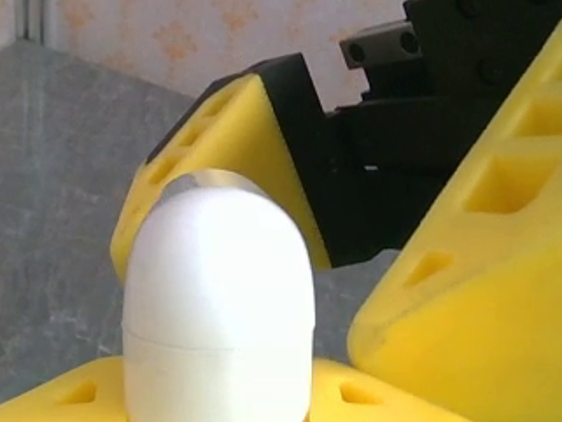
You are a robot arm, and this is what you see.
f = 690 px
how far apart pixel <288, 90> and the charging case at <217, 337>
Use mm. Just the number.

123

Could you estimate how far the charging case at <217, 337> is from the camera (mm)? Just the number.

68

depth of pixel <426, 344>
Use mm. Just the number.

85

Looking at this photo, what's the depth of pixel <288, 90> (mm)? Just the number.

182

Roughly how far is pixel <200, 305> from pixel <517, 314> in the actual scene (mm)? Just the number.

38

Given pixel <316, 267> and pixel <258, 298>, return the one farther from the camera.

pixel <316, 267>

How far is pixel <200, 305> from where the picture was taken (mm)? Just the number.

68

